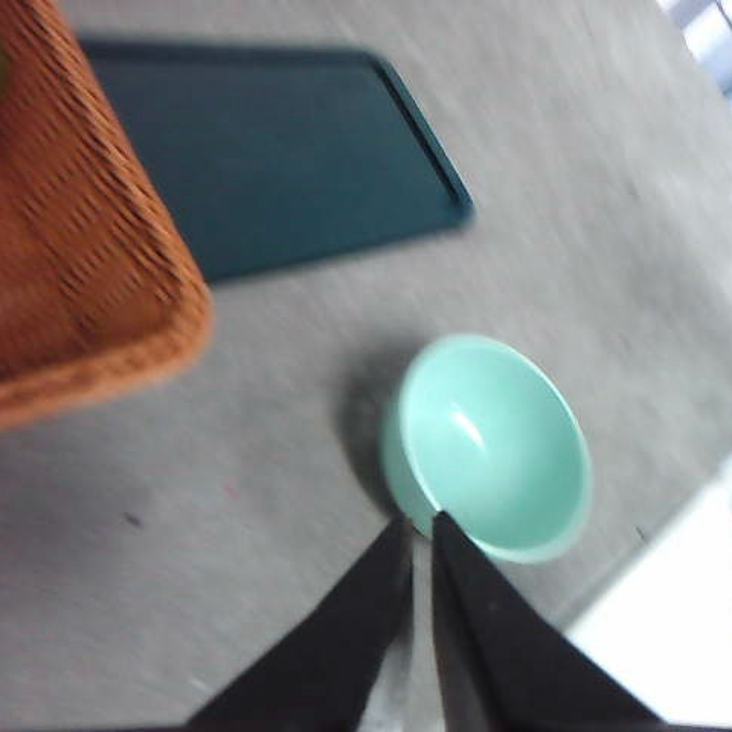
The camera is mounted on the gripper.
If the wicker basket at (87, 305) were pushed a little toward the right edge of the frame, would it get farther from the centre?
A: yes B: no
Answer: B
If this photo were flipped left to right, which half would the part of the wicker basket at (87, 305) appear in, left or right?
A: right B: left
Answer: A
